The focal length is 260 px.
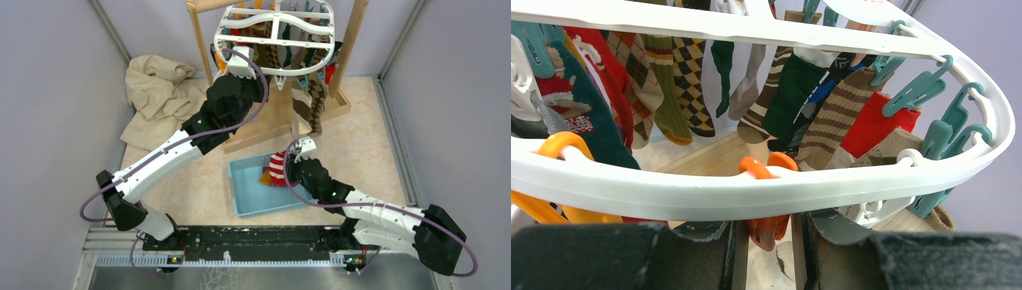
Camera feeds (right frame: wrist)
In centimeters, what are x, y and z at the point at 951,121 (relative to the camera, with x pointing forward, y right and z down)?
(20.4, 14.3, -1.9)

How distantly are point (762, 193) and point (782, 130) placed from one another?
27.5 cm

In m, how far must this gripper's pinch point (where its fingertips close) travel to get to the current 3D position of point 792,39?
0.10

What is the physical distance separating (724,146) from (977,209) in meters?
0.60

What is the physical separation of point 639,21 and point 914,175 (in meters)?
0.17

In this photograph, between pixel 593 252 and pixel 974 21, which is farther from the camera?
pixel 974 21

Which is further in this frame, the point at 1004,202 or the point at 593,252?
the point at 1004,202

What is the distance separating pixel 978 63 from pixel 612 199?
0.69 meters

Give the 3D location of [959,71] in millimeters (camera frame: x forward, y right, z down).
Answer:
(202, 147, -58)

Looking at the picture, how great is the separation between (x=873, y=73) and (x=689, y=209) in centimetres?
24.7

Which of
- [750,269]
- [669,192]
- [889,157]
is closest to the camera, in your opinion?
[669,192]

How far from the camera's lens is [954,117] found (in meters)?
0.20

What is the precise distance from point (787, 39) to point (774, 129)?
0.19m

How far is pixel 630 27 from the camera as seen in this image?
0.506 ft

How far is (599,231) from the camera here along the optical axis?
3.4cm

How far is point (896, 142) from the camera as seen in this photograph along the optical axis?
0.743ft

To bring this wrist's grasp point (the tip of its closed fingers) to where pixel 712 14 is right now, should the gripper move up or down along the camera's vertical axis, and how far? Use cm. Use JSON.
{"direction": "up", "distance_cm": 10.4}

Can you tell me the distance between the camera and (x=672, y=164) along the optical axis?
56.0 cm

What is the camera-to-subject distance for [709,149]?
1.992ft

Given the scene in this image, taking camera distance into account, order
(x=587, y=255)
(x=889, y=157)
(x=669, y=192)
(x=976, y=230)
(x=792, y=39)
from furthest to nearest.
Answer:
(x=976, y=230) → (x=889, y=157) → (x=792, y=39) → (x=669, y=192) → (x=587, y=255)

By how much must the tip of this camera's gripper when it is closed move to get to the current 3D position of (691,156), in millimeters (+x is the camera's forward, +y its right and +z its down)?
(434, -178, 6)

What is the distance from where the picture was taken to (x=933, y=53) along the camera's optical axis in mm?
210

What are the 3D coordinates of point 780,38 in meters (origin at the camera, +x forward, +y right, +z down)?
(0.174, 0.007, -0.071)

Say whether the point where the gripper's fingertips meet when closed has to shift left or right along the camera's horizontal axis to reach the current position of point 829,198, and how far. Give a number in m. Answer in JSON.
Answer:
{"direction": "right", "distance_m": 0.021}

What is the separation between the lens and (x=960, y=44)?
1.849ft

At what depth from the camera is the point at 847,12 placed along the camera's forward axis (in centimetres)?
24.3
